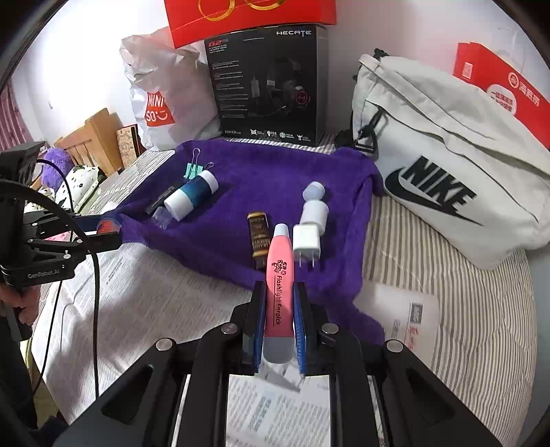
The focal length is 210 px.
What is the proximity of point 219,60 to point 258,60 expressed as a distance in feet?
0.26

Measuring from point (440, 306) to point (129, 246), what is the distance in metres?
0.41

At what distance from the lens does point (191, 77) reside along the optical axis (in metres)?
0.30

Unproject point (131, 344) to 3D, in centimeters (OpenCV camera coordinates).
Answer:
(-16.1, 12.0, 16.4)

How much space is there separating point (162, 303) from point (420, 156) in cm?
33.6

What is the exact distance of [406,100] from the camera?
18.8cm

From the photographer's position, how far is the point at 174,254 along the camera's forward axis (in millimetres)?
221

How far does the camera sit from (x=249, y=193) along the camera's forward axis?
29.2 cm

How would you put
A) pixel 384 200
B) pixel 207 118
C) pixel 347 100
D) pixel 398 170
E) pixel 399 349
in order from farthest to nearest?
pixel 207 118 → pixel 347 100 → pixel 384 200 → pixel 398 170 → pixel 399 349

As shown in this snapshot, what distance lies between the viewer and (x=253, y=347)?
70 millimetres

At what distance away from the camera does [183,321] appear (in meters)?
0.19

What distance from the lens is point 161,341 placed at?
6.4cm

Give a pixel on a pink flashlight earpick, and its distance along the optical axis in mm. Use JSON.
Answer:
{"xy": [279, 289], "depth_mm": 118}

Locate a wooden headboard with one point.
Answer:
[93,138]

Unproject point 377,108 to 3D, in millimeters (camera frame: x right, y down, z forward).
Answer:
(123, -158, 211)

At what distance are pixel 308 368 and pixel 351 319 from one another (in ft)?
0.31

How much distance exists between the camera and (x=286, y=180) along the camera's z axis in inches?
11.90

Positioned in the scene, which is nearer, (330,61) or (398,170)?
(398,170)

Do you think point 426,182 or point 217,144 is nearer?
point 426,182
